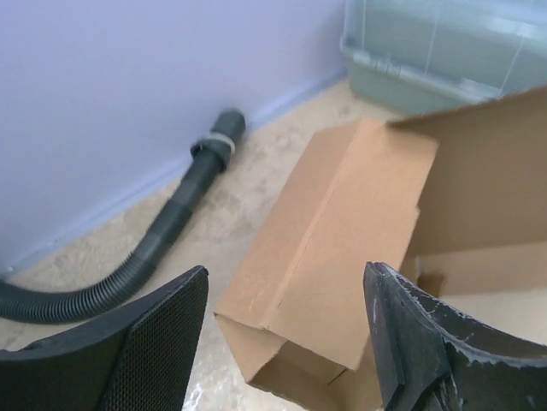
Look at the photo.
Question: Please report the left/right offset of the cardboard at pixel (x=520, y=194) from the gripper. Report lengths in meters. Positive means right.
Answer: 0.228

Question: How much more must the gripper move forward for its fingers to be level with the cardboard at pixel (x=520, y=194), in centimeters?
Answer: 18.5

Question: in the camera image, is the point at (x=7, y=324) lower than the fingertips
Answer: yes

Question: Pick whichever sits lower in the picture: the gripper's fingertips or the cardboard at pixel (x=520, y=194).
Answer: the gripper's fingertips

